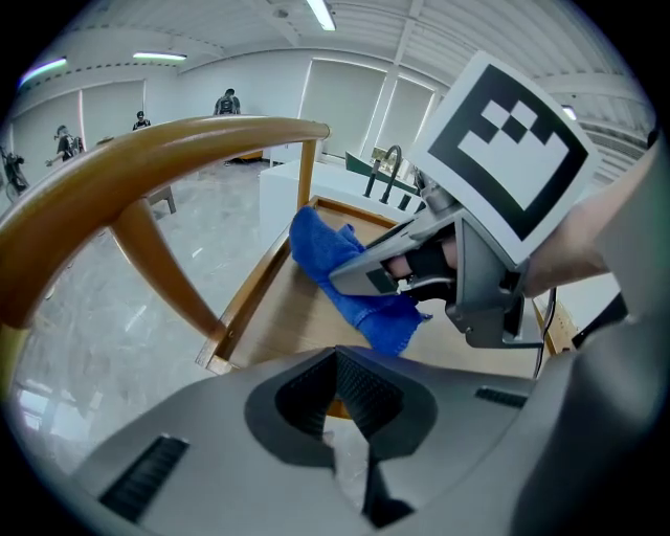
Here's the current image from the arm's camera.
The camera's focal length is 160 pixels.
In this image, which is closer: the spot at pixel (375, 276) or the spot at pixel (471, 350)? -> the spot at pixel (375, 276)
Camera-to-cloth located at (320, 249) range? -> about 0.150 metres
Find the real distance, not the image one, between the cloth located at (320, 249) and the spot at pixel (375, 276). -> about 0.065 metres
